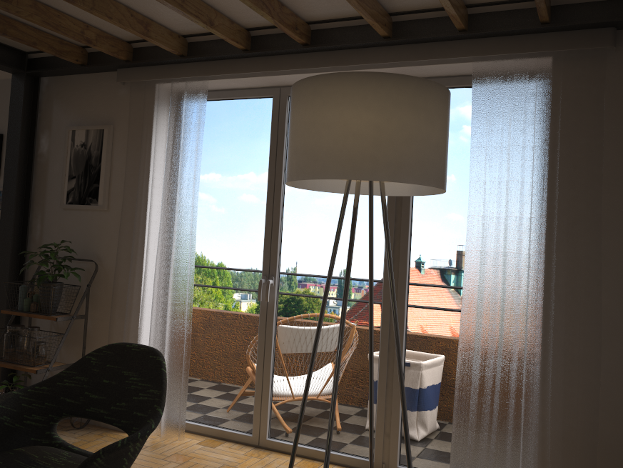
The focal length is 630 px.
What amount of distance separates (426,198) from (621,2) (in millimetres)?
1345

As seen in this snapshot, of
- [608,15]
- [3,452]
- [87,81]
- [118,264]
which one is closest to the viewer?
[3,452]

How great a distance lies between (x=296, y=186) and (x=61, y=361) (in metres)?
3.11

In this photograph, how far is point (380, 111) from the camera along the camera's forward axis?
1596 millimetres

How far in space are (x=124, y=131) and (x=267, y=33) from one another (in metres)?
1.25

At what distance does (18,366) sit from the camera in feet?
12.6

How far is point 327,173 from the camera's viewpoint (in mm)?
1623

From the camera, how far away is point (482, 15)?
3.13m

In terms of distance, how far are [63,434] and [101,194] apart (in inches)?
60.6

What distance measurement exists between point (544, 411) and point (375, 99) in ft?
6.89

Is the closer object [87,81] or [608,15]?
[608,15]

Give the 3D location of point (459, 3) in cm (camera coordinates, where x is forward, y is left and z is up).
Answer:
(296, -70, 109)

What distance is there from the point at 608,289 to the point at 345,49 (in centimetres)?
181

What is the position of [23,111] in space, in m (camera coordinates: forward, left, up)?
(4.38, 2.02, 0.86)

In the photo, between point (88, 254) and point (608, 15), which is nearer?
point (608, 15)

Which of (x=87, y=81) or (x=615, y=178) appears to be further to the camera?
(x=87, y=81)

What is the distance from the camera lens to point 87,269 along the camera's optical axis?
4286 millimetres

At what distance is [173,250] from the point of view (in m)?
3.89

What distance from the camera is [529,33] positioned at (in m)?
3.06

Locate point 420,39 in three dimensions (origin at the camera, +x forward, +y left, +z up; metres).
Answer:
(3.23, -0.56, 1.00)

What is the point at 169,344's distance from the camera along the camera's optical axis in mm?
3864

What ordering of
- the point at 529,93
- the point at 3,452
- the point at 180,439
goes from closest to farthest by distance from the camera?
the point at 3,452, the point at 529,93, the point at 180,439

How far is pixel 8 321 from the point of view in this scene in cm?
444
